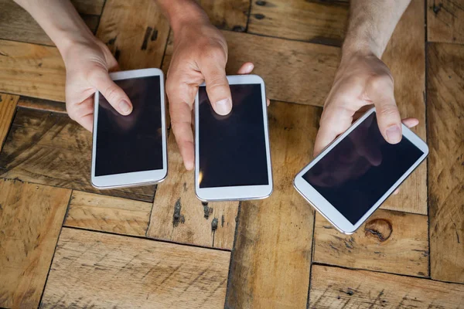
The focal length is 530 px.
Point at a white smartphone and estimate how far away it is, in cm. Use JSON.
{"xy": [359, 173], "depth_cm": 55.4}
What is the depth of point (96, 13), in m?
0.678
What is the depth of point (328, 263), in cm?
58.7
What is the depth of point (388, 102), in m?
0.532
